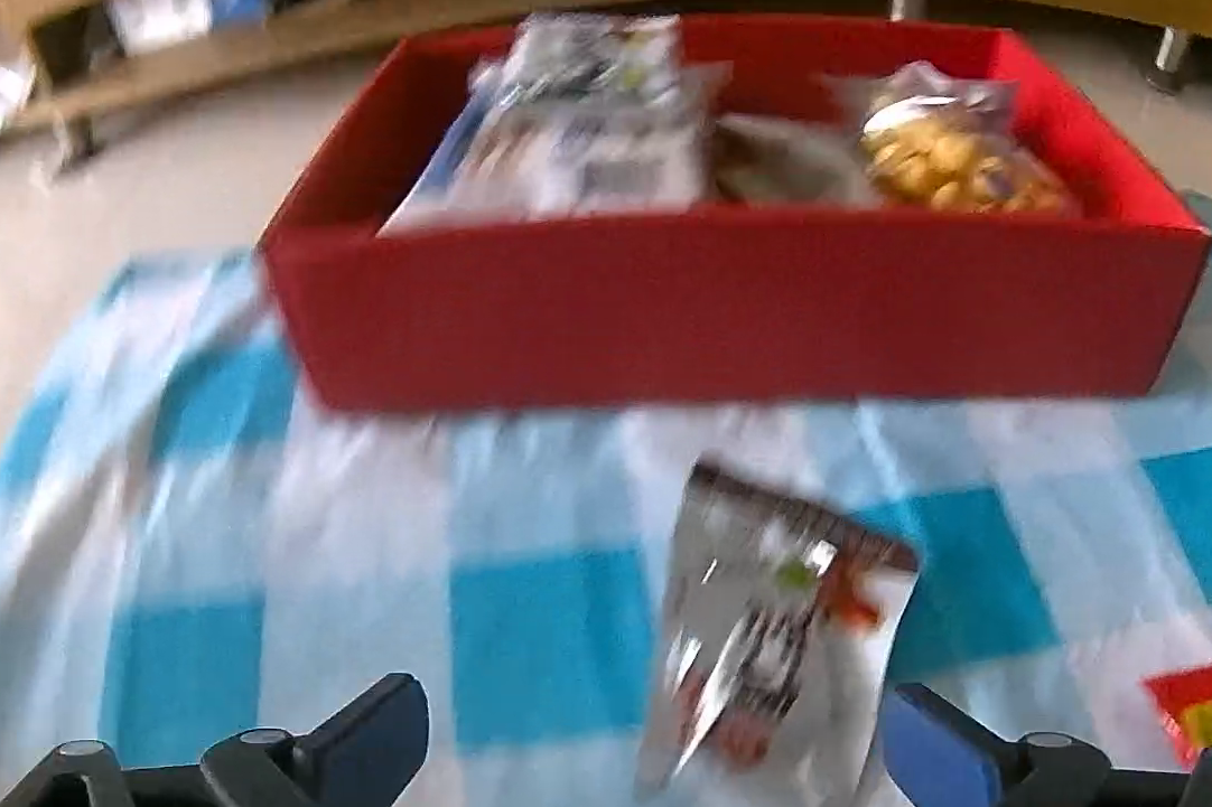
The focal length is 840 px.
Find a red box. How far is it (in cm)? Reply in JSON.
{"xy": [720, 302], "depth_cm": 22.8}
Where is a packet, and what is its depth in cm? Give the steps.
Location: (783, 606)
Endpoints: (748, 789), (806, 500)
Size in the image = √((806 − 748)² + (789 − 500)²) = 295 px
Real size ≈ 7.5 cm
Depth = focal length × real size ÷ size in the image = 840 × 7.5 ÷ 295 = 21.4 cm
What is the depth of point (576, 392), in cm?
25.4
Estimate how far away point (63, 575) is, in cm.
22.5
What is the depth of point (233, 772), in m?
0.08
